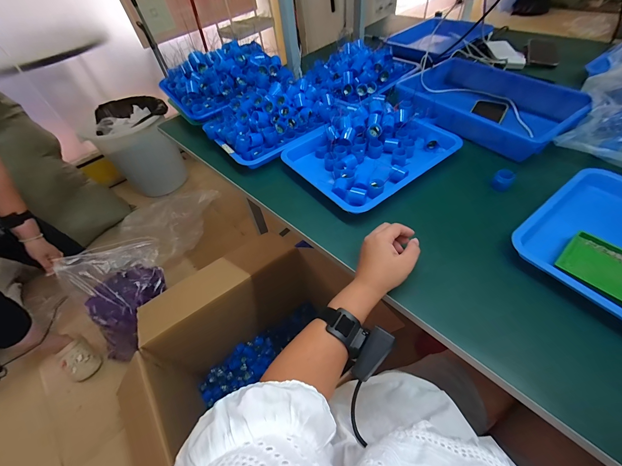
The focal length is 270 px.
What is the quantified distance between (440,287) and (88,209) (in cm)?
202.6

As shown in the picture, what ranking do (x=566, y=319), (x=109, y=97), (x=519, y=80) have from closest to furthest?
(x=566, y=319)
(x=519, y=80)
(x=109, y=97)

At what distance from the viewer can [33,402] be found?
4.220ft

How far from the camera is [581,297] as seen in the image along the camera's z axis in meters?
0.372

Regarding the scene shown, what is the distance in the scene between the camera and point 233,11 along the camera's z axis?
6.064ft

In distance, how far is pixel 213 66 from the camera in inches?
27.89

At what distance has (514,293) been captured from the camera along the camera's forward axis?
401mm

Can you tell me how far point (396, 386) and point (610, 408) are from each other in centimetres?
23.9

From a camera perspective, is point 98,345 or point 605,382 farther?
point 98,345

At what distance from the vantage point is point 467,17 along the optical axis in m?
1.406

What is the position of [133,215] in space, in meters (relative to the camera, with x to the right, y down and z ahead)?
(-0.963, -0.096, 1.444)

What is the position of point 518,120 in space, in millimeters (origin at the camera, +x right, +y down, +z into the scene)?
(514, -279, 662)

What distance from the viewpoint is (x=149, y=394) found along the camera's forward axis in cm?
63.6

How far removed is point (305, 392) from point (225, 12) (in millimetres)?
2416

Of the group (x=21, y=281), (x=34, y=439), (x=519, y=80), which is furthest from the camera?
(x=21, y=281)

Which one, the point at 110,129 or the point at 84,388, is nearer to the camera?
the point at 84,388

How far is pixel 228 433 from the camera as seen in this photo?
18.9 cm

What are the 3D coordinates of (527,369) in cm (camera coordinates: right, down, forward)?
(26.9, 17.0, 33.2)

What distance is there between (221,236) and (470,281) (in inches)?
53.98

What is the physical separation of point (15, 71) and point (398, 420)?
2.413 m

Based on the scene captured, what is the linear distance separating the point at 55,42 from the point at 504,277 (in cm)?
249.4

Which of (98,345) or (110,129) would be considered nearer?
(98,345)

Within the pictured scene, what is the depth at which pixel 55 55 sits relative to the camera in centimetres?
162.6
